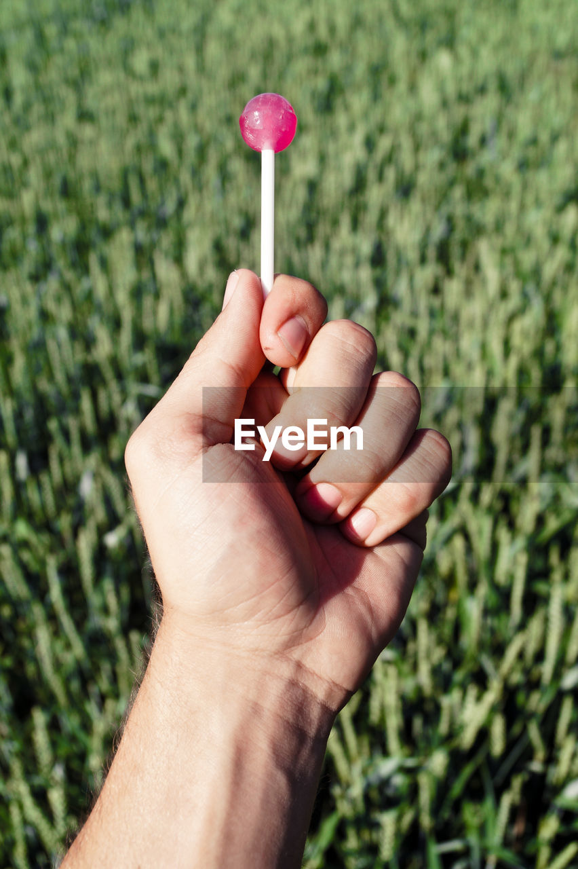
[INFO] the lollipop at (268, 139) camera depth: 14.2 in
